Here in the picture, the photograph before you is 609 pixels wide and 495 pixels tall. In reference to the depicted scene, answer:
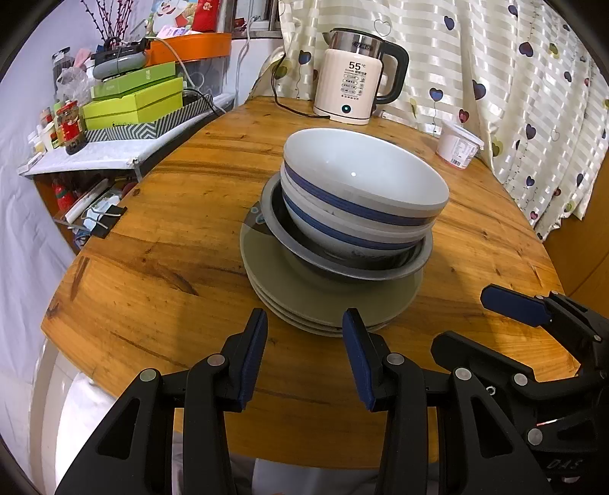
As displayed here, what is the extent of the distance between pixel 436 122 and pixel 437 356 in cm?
79.0

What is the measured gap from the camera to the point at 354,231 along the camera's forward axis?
0.12 metres

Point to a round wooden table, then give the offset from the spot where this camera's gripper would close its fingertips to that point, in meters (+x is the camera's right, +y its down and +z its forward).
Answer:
(171, 236), offset (-0.129, -0.053, 0.075)

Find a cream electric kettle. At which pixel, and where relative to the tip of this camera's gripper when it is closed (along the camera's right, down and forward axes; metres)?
(352, 90), offset (0.111, -0.403, 0.288)

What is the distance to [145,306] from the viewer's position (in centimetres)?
15.7

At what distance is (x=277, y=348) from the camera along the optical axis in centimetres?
15.5

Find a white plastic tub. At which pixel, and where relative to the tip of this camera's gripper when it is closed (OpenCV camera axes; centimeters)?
[459,145], offset (35.3, -28.3, 26.7)

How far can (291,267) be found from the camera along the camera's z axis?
0.523 ft

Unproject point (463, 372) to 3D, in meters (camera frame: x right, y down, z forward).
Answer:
(0.058, 0.043, 0.062)

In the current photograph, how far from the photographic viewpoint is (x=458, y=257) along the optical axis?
238 mm

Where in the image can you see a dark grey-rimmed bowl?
[343,263]

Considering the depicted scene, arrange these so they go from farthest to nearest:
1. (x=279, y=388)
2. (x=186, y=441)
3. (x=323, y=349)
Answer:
(x=323, y=349) > (x=279, y=388) > (x=186, y=441)

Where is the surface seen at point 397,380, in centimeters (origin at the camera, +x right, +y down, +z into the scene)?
(3.2, 4.3, 6.8)

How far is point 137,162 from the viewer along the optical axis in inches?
12.41

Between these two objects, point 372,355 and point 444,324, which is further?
point 444,324

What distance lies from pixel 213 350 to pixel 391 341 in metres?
0.13

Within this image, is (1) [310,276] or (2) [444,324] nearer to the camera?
(1) [310,276]

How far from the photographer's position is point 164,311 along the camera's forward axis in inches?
6.22

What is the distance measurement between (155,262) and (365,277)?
17.9 centimetres

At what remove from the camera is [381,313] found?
0.474ft

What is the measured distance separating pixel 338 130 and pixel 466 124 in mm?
732
